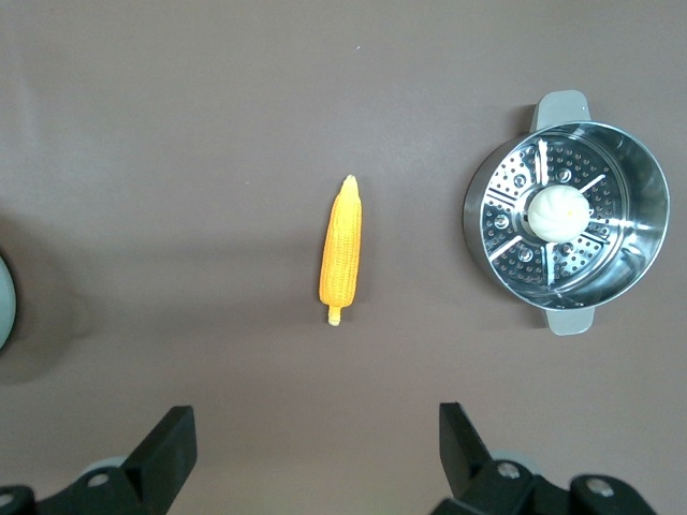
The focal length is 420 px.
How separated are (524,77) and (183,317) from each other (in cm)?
58.9

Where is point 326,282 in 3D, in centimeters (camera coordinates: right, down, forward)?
(-2.7, 3.3, 57.9)

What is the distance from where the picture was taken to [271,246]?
1.966ft

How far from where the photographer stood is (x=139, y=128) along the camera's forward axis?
1.865ft

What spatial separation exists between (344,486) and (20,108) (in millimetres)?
734

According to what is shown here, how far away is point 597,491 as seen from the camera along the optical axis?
9.3cm

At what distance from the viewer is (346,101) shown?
56.1 centimetres

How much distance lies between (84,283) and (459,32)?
637 mm

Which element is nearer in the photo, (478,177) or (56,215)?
(478,177)

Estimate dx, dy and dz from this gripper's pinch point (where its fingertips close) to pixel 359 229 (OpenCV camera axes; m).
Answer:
(0.029, -0.101, 0.409)

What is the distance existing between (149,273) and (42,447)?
0.35 m

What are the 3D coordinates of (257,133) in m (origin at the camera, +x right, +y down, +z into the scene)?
(-0.122, -0.173, 0.569)

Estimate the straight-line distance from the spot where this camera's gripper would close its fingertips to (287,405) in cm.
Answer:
51.6

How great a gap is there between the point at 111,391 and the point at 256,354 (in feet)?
0.78

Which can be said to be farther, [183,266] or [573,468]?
[573,468]

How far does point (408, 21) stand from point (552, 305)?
0.42m

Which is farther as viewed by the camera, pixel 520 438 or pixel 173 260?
pixel 520 438

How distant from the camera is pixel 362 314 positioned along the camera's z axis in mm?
618

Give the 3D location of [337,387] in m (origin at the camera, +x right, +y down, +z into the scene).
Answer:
(-0.013, 0.198, 0.640)

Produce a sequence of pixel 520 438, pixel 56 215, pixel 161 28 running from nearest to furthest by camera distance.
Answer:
pixel 161 28, pixel 56 215, pixel 520 438

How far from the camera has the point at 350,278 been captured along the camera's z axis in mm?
575

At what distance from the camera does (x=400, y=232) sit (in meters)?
0.59

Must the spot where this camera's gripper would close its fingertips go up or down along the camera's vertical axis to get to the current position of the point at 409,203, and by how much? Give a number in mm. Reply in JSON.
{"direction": "up", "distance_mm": 139}

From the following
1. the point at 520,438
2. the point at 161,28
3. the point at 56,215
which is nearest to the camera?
the point at 161,28

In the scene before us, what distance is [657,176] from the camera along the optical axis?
0.52 m

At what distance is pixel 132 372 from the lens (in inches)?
25.04

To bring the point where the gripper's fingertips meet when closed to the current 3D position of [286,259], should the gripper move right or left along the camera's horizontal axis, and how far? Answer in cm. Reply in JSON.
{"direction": "left", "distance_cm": 7.6}
